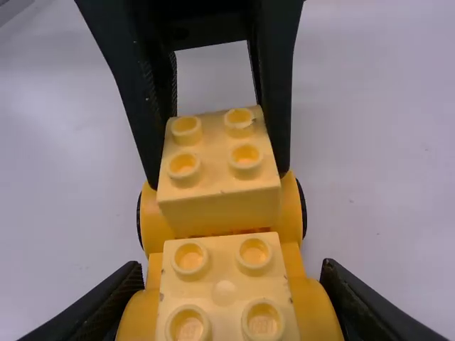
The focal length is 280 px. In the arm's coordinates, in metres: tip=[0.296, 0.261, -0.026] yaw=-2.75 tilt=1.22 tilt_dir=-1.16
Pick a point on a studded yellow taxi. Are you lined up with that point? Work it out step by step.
Studded yellow taxi: pixel (222, 214)
Spot straight below the gripper: (230, 275)
Offset right in the image ≈ 0.000 m
Offset up in the image ≈ 0.006 m
Image right, in the arm's axes = (cos(yaw), sin(yaw)) = (cos(-2.75), sin(-2.75)) = (-0.924, -0.382)
Image up, in the arm's axes = (-sin(yaw), cos(yaw)) = (0.382, -0.924)
Move = offset right × image right + offset up × image up = 0.000 × (-0.924, -0.382) + 0.006 × (0.382, -0.924) = (0.002, -0.006) m
Target = tip + move = (0.296, 0.261) + (0.002, -0.006) = (0.298, 0.255) m
Length of the move = √(0.002² + (-0.006)²) = 0.006 m
Lined up (within 0.02 m)? 0.006 < 0.02, so yes
